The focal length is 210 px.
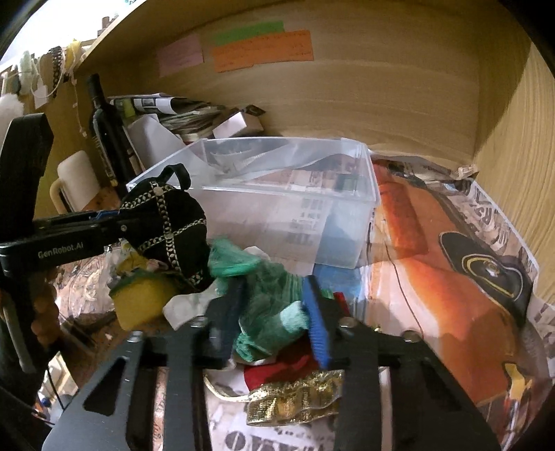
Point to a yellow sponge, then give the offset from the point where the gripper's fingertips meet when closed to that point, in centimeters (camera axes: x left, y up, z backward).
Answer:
(142, 301), offset (8.5, -1.0, 1.4)

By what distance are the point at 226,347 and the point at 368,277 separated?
143mm

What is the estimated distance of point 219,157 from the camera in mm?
330

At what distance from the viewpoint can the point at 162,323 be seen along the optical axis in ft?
0.39

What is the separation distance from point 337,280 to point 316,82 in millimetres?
332

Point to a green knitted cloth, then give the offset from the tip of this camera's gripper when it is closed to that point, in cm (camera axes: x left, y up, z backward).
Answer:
(267,312), offset (0.4, -1.1, 1.3)

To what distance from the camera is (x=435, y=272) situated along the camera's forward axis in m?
0.16

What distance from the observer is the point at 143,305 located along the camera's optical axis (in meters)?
0.12

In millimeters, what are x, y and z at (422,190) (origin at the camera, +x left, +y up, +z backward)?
(-237, 63, -272)

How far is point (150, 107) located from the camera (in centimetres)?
31.5

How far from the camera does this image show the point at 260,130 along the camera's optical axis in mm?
393

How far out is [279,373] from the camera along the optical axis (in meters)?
0.11

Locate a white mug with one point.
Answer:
(74, 177)

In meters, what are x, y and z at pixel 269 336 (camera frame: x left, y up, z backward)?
(0.001, -0.057, -0.106)

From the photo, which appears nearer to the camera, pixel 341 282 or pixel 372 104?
pixel 341 282

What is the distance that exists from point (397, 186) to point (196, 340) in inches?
12.98

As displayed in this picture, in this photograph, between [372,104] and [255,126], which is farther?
[255,126]

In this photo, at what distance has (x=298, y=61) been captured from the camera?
0.29 m

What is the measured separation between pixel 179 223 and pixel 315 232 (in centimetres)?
11.2

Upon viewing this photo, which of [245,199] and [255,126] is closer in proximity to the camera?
[245,199]
